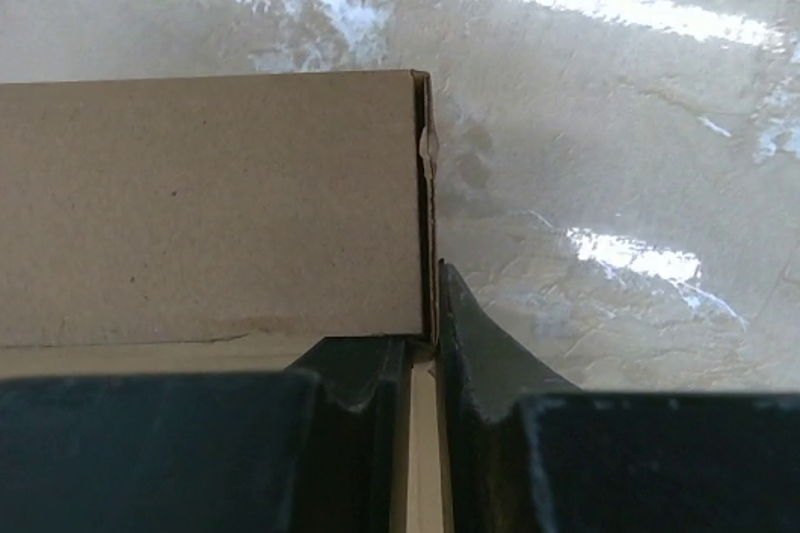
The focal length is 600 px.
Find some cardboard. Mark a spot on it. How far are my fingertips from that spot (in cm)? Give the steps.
Where the fingertips would meet: pixel (422, 272), depth: about 14.9 cm
Cardboard: pixel (166, 210), depth: about 10.1 cm
Forward = object depth - fingertip depth = 10.1 - 14.9 = -4.8 cm
Right of the fingertips: about -4.3 cm
Down from the fingertips: about -1.6 cm
Distance = sqrt(forward^2 + right^2 + down^2) = sqrt((-4.8)^2 + (-4.3)^2 + (-1.6)^2) = 6.6 cm
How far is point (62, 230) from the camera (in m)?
0.100
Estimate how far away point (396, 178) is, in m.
0.104
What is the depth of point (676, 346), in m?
0.227
